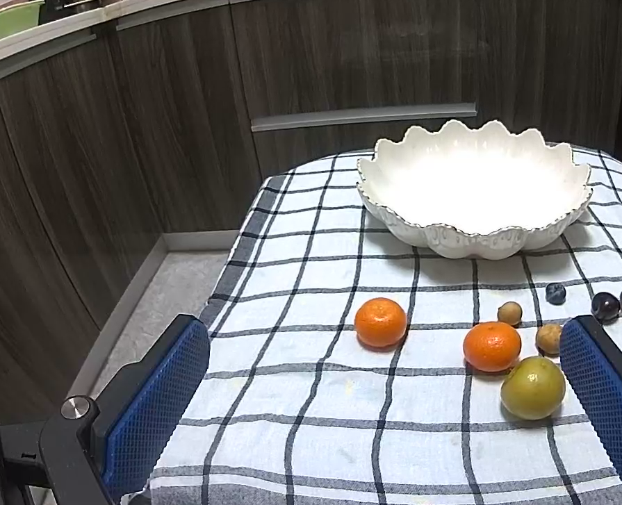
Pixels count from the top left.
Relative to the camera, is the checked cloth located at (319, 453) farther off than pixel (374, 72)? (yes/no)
no

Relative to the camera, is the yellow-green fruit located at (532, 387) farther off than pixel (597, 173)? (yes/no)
no

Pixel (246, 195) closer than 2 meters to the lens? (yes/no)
yes

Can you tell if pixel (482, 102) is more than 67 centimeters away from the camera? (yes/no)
yes

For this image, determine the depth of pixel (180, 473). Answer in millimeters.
Depth: 288 millimeters.

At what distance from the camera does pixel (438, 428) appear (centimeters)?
Approximately 28.9 centimeters.

